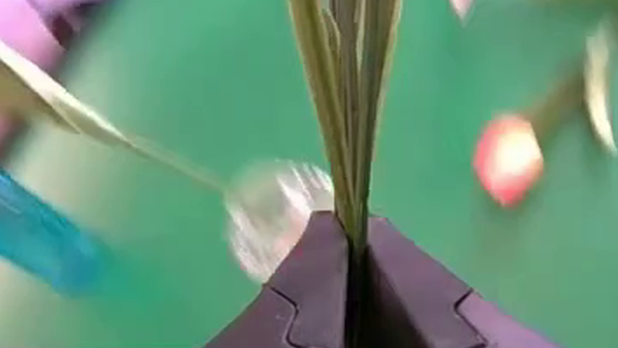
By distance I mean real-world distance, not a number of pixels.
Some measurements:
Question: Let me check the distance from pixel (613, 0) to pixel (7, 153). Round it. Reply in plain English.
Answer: 25 inches

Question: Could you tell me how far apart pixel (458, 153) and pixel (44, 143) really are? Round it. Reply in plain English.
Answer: Best guess: 18 inches.

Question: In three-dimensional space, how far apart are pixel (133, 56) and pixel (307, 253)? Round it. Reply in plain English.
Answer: About 24 inches, straight-line.

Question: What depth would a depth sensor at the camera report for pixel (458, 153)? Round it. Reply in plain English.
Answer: About 17 inches from the camera.

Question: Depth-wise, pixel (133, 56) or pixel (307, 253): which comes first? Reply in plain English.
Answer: Closer: pixel (307, 253)

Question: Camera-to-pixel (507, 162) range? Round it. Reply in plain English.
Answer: Depth: 15 inches.

